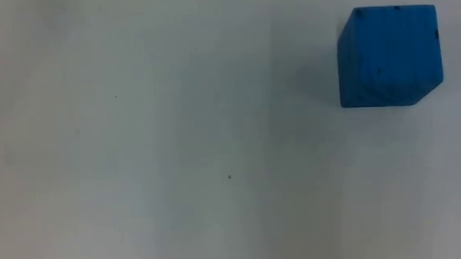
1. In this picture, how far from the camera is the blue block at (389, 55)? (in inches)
11.4 inches.
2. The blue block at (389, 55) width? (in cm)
6.7 centimetres.
